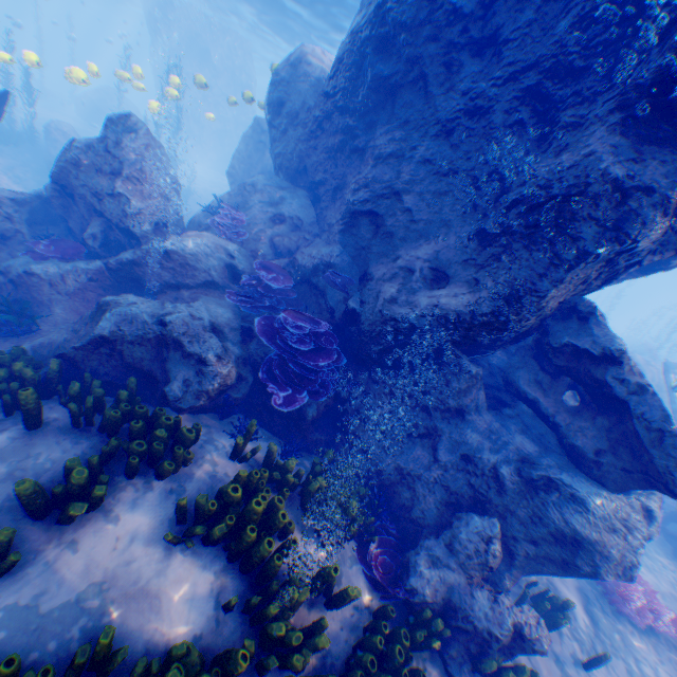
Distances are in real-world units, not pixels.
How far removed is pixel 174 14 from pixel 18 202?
33.1 m

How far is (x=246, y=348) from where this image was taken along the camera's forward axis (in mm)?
7102

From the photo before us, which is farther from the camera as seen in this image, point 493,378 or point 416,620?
point 493,378

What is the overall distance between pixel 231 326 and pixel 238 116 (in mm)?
38570

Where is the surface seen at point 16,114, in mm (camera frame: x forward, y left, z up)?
(25969, 24711, 17164)

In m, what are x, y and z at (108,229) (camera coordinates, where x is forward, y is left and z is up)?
(8.44, 5.73, 2.73)

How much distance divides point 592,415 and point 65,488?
25.9ft

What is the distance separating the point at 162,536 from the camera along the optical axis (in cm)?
405

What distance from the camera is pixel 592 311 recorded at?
584 cm

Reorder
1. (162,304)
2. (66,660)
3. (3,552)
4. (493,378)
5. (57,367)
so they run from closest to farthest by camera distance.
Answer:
1. (66,660)
2. (3,552)
3. (57,367)
4. (162,304)
5. (493,378)

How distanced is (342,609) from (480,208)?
6776mm

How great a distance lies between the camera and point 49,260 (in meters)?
7.76

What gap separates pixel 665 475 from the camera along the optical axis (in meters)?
4.98

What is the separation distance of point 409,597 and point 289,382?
382 centimetres

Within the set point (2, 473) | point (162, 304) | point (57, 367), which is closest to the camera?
point (2, 473)

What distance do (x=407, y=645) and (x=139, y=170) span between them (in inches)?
418

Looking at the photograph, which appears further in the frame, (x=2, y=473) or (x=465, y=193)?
(x=465, y=193)

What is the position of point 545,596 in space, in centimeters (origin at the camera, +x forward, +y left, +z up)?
(678, -414, -516)

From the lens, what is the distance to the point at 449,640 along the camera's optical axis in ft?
16.4

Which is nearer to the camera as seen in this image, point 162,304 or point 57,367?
point 57,367

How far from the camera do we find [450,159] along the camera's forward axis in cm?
659

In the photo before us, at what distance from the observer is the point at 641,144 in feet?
14.8

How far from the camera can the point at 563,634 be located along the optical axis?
659 centimetres
